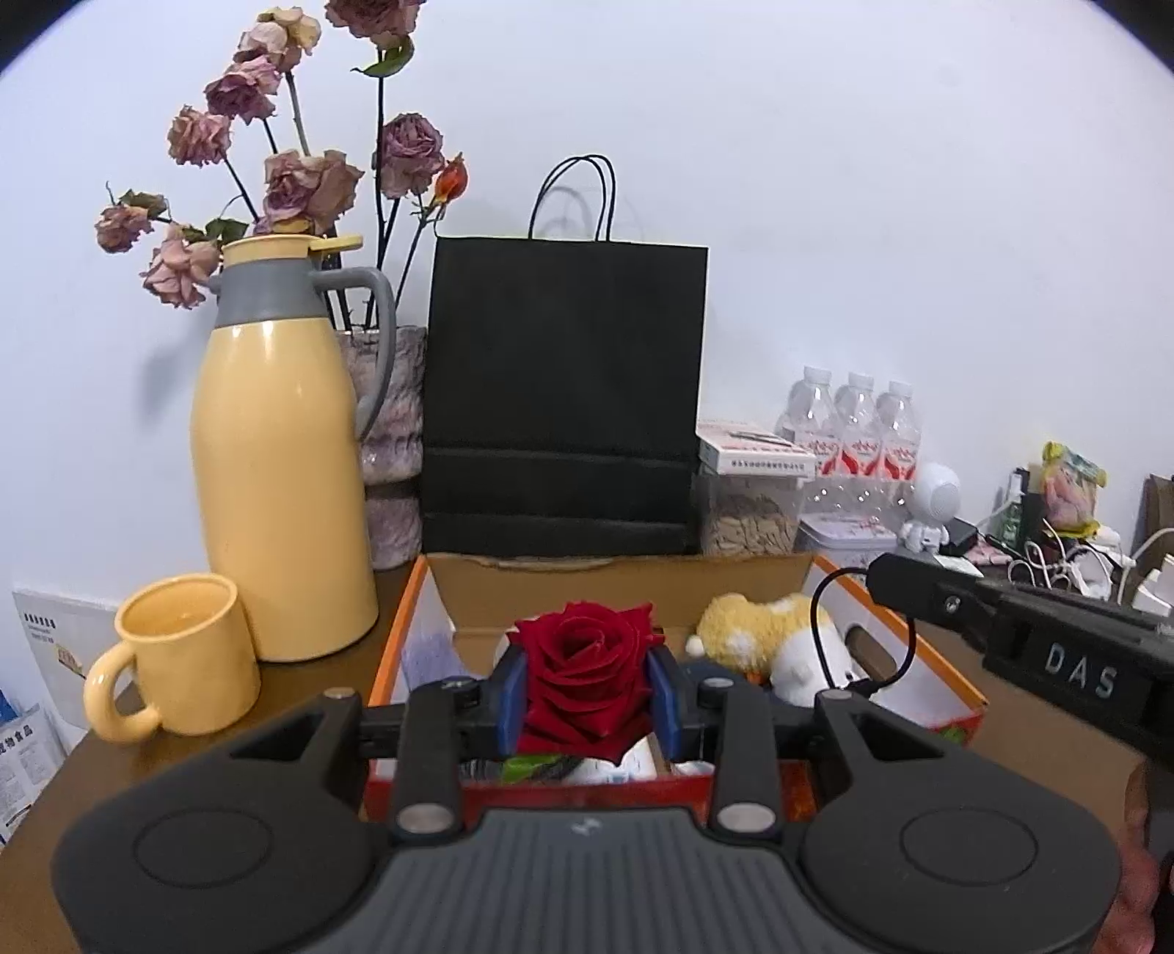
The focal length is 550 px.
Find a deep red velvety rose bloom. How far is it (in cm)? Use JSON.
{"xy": [584, 679], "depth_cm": 13.7}
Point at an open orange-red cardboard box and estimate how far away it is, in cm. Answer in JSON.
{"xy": [947, 687], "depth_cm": 27.2}
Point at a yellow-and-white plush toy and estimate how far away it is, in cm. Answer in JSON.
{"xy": [771, 637], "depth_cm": 36.4}
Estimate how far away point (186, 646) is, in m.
0.257
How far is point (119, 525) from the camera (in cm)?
59.8
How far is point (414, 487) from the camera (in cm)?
52.7
